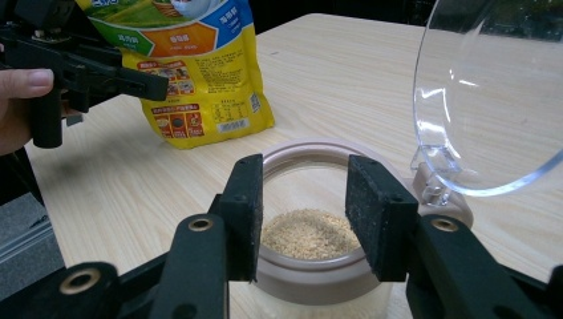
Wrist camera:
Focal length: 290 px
### what depth is point (241, 16) at
In m, please. Digits only.
0.252

### Which one is closer up, point (368, 52) or point (404, 247)?
point (404, 247)

### distance from camera to point (128, 35)? In m, please. Digits only.
0.254

### Point (336, 76) and point (187, 63): distance? In m, please. Digits only.
0.214

### Does point (187, 63) or point (52, 162) sit farther from the camera?
point (52, 162)

### Where along the depth axis is point (336, 76), counting from the camera? In m, please. Digits only.
0.404

